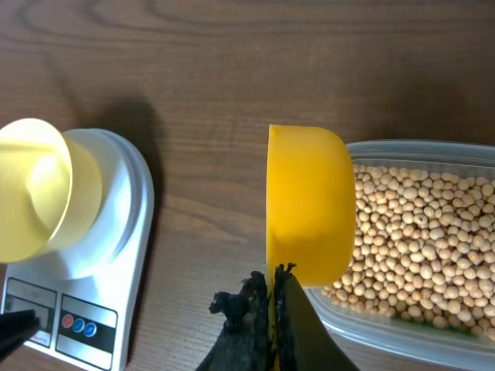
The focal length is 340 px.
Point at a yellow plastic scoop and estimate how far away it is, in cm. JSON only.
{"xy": [310, 194], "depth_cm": 11.0}
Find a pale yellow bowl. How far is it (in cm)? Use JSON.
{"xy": [33, 191], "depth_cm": 31.8}
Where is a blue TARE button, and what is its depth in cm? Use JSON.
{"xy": [79, 324], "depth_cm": 30.6}
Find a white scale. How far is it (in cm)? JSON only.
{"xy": [76, 283], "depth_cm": 30.9}
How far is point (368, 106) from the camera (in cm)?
27.7
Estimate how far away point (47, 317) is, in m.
0.319
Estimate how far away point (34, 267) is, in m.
0.327
